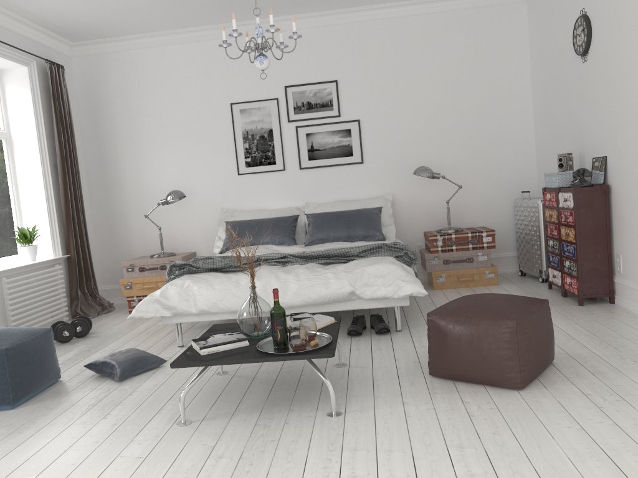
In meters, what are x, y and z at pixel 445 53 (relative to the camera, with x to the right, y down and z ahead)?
(1.37, -2.02, 6.01)

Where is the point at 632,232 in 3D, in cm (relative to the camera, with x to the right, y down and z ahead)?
(226, -5, 398)

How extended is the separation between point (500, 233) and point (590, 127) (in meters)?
1.82

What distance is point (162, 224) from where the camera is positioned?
21.1 ft

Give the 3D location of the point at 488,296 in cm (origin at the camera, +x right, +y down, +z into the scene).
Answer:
(94, 32, 306)

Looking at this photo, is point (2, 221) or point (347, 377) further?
point (2, 221)

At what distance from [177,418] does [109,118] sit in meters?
4.55

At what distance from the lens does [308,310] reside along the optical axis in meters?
4.06

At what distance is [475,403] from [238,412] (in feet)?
3.88

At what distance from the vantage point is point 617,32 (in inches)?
155

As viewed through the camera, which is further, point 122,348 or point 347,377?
point 122,348

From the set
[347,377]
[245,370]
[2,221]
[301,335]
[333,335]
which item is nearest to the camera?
[301,335]

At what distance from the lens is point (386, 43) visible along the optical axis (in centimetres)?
605

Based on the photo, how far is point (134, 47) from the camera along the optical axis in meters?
6.25

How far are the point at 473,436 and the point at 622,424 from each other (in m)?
0.62

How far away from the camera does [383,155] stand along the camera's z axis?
6.16m

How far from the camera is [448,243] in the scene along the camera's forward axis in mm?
5487

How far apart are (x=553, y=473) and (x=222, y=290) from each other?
263 cm

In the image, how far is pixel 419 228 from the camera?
6.20 meters

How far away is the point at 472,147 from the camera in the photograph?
6.07 meters

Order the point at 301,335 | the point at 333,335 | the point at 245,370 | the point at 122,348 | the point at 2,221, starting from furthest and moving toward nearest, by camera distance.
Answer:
the point at 2,221
the point at 122,348
the point at 245,370
the point at 333,335
the point at 301,335

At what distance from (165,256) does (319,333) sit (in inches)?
130

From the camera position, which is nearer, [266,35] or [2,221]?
[2,221]
